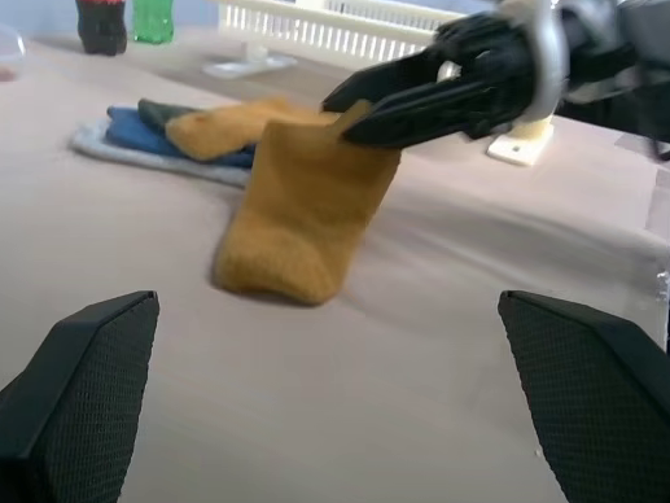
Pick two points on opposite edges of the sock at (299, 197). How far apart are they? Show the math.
Actual size ≈ 7.3 cm
Endpoints: (250, 179), (369, 224)
Apparent size = √((369 - 250)² + (224 - 179)²) = 127 px
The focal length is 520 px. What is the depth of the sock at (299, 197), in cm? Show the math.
Depth = focal length · actual size / apparent size = 520 · 7.3 / 127 = 29.9 cm
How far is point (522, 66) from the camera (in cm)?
24.9
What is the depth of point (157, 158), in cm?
38.0
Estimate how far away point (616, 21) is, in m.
0.26
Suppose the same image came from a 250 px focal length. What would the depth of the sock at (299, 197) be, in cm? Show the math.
Depth = focal length · actual size / apparent size = 250 · 7.3 / 127 = 14.4 cm
